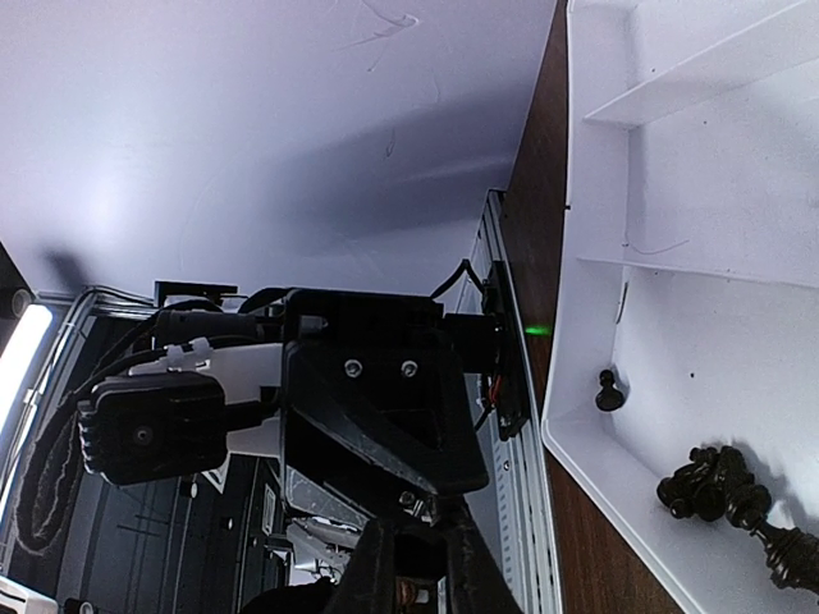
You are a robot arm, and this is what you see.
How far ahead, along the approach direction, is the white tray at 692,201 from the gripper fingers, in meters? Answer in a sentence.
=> Moving straight along its axis, the tool tip reaches the level of the white tray at 692,201 after 0.11 m.
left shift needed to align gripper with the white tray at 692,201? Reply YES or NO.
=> NO.
